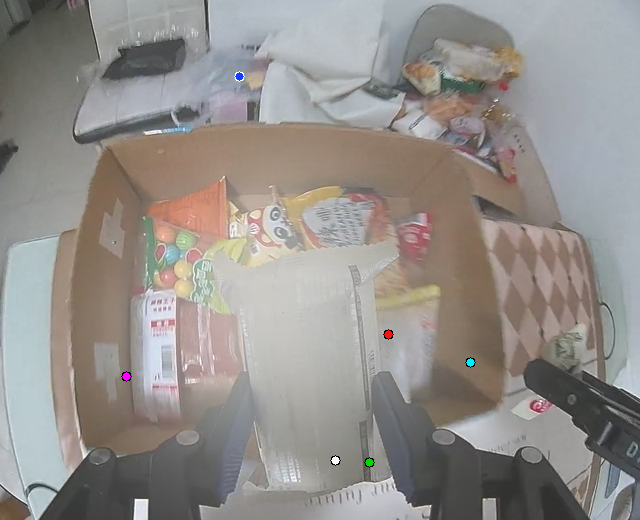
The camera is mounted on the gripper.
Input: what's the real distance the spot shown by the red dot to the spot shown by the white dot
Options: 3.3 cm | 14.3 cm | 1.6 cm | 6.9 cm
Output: 14.3 cm
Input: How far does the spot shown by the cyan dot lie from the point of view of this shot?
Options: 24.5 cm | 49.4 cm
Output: 24.5 cm
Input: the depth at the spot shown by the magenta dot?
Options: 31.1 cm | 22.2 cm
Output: 22.2 cm
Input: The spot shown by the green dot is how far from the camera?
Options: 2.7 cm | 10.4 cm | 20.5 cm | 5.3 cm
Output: 10.4 cm
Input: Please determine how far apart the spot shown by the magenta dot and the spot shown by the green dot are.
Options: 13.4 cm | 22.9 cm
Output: 22.9 cm
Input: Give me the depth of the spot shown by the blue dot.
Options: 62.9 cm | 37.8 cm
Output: 62.9 cm
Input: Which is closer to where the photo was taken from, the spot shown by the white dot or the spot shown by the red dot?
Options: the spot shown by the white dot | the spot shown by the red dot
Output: the spot shown by the white dot
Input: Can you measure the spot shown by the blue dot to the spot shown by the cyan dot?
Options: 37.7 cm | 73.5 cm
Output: 73.5 cm
